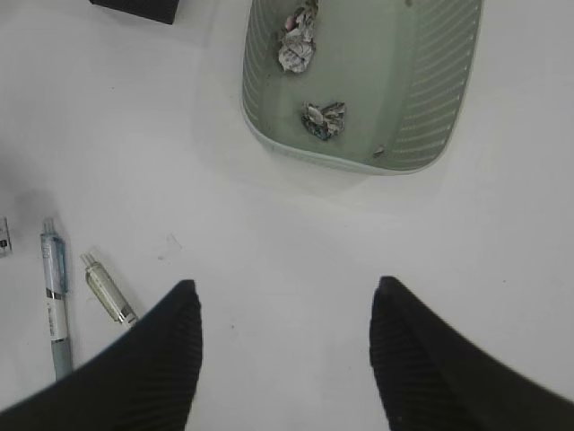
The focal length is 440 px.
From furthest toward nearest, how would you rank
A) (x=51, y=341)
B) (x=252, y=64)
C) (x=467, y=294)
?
(x=467, y=294)
(x=51, y=341)
(x=252, y=64)

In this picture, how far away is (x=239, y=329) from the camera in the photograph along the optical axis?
0.368 m

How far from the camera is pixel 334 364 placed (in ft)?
1.224

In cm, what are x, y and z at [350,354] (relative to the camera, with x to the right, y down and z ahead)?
(5.2, 13.2, 37.5)

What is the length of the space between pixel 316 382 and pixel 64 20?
372 millimetres

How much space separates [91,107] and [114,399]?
35.2 cm

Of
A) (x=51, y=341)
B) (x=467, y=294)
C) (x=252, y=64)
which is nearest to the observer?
(x=252, y=64)

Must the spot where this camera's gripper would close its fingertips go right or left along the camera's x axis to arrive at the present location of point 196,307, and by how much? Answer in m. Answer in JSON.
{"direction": "left", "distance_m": 0.022}

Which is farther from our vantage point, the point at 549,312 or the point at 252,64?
the point at 549,312

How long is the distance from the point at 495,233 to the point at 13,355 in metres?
0.416

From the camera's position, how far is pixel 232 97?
1.257 feet

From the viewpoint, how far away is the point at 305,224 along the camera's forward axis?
1.246ft

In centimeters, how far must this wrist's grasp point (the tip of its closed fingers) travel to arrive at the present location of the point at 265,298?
25.8

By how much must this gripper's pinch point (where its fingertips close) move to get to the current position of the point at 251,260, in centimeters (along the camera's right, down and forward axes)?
(-3.0, 2.7, 25.2)

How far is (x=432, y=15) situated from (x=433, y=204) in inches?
6.37

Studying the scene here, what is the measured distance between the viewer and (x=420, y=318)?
94 millimetres

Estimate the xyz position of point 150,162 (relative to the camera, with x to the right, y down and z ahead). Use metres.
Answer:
(-0.117, -0.031, 0.372)

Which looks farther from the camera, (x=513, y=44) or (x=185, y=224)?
(x=513, y=44)

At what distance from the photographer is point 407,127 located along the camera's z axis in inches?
14.74

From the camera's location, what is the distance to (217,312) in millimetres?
368

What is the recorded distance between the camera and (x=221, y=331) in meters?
0.367

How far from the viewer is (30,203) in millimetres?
362

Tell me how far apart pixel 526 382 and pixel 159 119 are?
13.86 inches

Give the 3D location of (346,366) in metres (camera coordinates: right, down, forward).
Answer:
(0.049, 0.142, 0.374)

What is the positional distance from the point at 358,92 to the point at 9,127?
295mm

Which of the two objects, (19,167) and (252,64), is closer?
(252,64)

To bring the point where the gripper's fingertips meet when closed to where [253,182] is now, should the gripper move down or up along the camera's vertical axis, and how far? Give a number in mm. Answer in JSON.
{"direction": "up", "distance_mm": 39}
